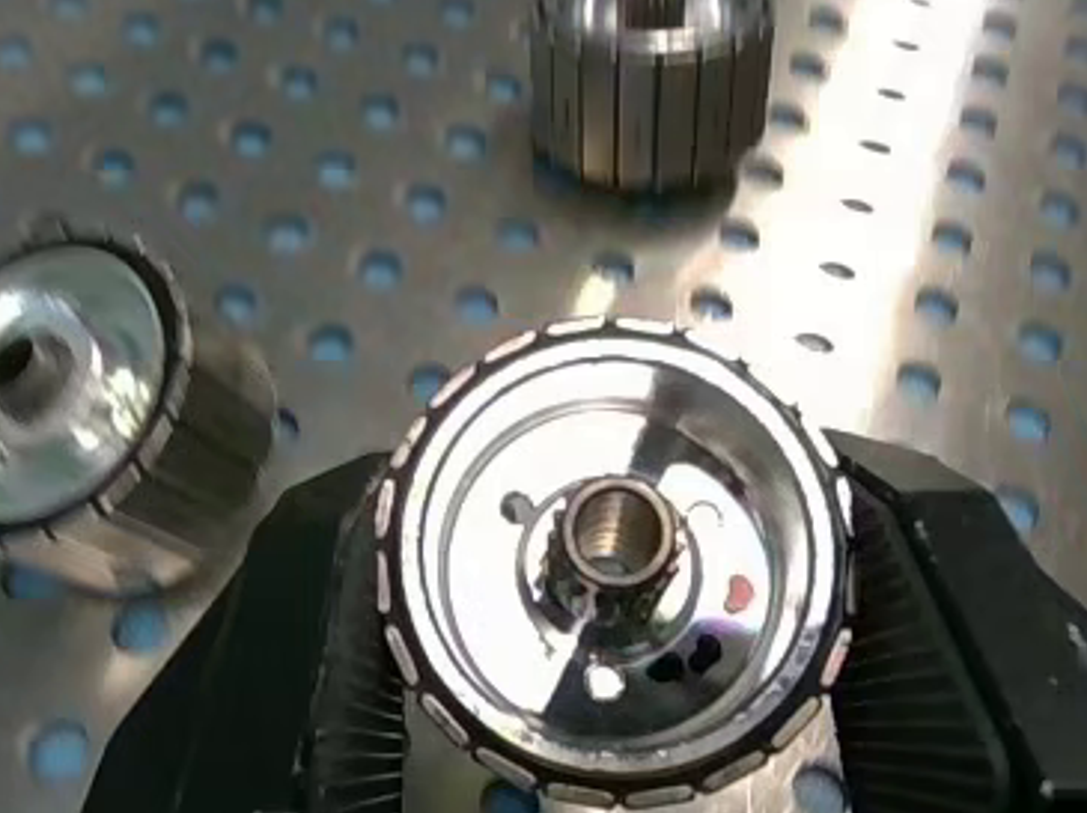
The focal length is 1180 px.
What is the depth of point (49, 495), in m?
0.126
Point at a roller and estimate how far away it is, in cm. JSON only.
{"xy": [81, 406], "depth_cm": 12.8}
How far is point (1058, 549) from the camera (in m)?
0.155
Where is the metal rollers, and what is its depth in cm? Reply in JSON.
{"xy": [609, 561], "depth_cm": 9.5}
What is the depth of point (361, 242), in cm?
18.1
